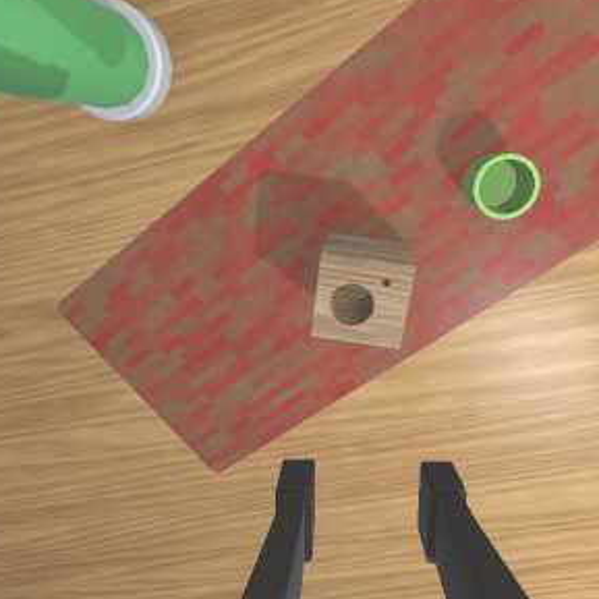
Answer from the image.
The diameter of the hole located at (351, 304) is 1.3 inches.
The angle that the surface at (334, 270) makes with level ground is 0°.
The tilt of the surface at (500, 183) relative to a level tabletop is 1°.
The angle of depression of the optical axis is 68°.
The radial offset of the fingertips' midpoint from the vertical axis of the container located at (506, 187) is 5.2 inches.
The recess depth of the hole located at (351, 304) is 2.3 inches.
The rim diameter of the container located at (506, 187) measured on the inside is 1.6 inches.
